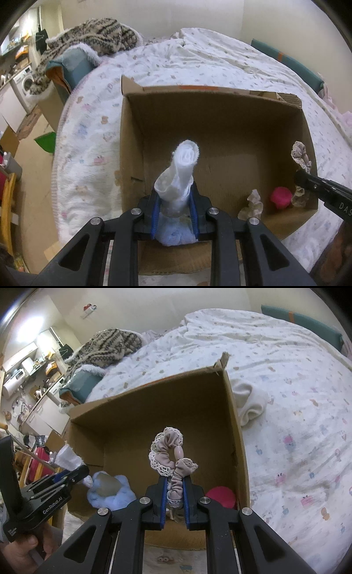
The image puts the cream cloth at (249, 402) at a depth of 8.0 inches.
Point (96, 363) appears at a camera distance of 21.2 inches.
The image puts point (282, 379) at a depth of 9.9 inches.
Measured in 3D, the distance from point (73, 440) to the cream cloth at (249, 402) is 13.2 inches.
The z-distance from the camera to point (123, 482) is 9.3 inches.
